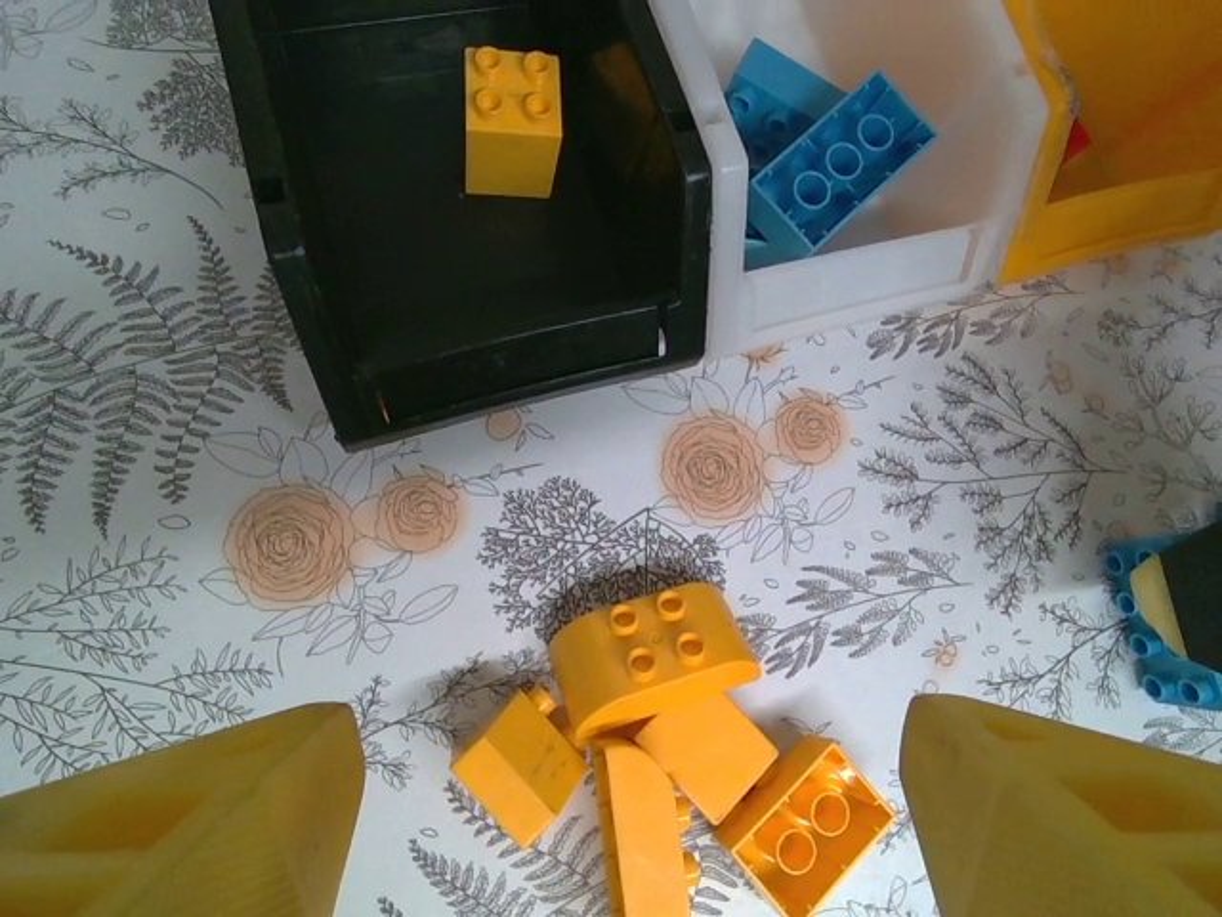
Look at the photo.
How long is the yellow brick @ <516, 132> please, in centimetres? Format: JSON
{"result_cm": 4.7}
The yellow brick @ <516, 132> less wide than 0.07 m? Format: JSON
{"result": true}
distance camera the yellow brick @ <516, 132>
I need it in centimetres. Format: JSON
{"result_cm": 24.4}
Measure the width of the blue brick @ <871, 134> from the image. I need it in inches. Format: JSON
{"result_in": 1.2}
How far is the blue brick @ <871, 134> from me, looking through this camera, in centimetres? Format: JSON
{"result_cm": 26.0}
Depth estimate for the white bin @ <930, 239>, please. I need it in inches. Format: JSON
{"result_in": 10.2}
